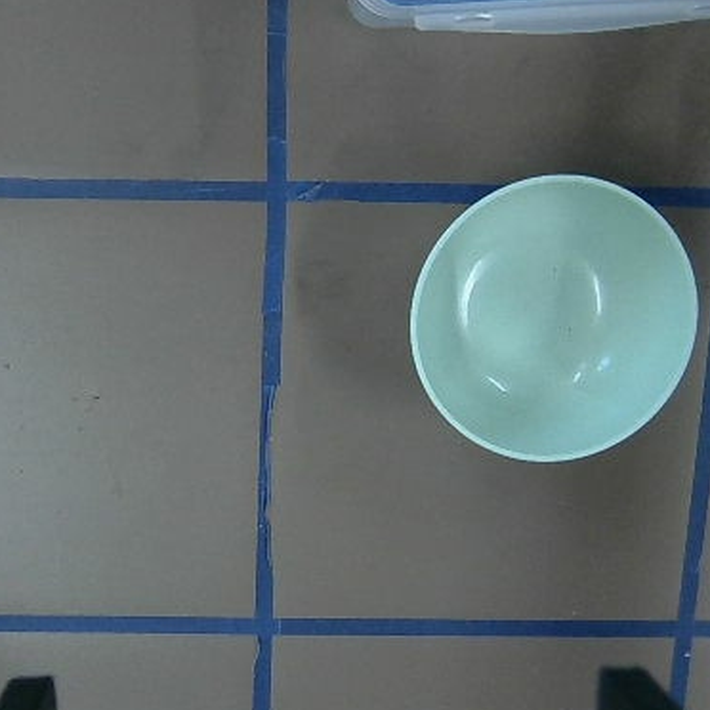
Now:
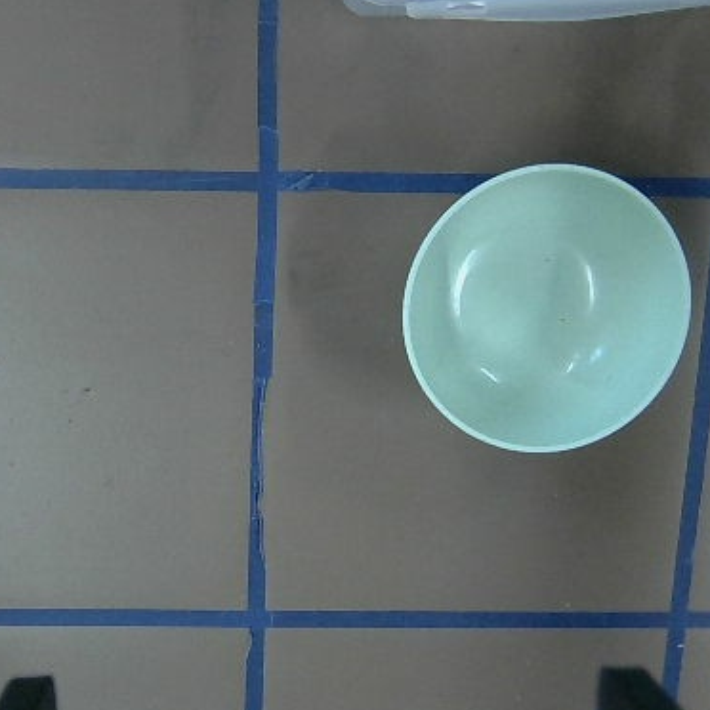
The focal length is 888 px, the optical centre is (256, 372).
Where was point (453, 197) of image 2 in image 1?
[461, 207]
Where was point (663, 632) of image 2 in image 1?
[670, 641]
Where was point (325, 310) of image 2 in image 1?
[333, 319]
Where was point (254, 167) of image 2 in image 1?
[264, 176]
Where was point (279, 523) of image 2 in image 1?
[287, 531]
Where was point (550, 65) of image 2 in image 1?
[557, 77]
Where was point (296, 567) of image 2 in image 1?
[304, 575]
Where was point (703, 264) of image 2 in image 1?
[709, 274]
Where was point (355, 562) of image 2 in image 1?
[363, 569]
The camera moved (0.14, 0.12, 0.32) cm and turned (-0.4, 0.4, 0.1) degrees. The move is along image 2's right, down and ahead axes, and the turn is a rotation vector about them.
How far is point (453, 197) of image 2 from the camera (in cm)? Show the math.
In image 1: (461, 207)
Lens distortion: small
Without the rotation = (461, 207) rotated by (0.4, -0.4, -0.1) degrees = (454, 200)
Disparity in y = 200 - 197 = 3 px, too small to triangulate
Estimated depth ≈ 45.7 cm
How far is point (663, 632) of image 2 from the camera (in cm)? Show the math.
In image 1: (670, 641)
Lens distortion: small
Without the rotation = (670, 641) rotated by (0.4, -0.4, -0.1) degrees = (662, 633)
Disparity in x = 662 - 663 = -1 px, too small to triangulate
Estimated depth ≈ 50.2 cm
